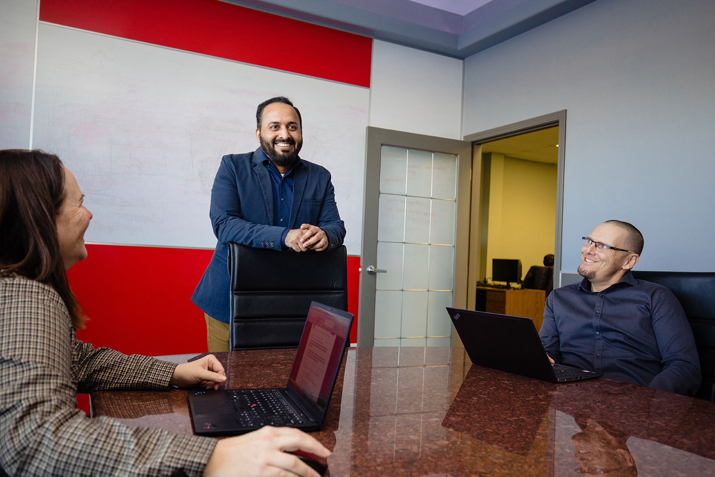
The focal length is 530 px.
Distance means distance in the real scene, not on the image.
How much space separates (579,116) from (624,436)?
3220 millimetres

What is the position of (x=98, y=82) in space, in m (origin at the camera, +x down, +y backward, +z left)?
(-1.01, -3.46, 1.68)

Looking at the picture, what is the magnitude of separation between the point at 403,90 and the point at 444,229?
124cm

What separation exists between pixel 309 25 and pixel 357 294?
84.8 inches

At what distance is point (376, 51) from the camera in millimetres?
4422

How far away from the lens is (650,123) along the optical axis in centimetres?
327

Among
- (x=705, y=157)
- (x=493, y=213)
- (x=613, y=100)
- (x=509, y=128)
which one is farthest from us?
(x=493, y=213)

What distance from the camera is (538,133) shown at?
6.75 m

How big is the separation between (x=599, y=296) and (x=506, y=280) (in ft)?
17.1

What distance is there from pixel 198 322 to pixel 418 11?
3045 millimetres

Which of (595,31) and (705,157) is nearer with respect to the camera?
(705,157)

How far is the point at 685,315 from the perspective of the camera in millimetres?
1890

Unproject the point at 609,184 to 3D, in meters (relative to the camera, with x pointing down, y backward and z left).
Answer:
(-0.35, -3.47, -1.64)

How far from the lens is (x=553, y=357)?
203cm

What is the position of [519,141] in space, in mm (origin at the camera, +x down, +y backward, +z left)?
(-1315, -7254, -2203)

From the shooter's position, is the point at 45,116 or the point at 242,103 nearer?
the point at 45,116

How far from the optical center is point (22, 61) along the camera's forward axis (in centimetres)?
327

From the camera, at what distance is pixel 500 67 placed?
14.6 ft

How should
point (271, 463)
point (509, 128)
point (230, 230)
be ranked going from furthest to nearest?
point (509, 128)
point (230, 230)
point (271, 463)

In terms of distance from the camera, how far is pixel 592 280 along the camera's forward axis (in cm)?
224

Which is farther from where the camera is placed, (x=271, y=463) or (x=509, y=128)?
(x=509, y=128)

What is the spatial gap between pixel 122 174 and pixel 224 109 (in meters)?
0.85

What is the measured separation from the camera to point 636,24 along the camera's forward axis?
3387mm
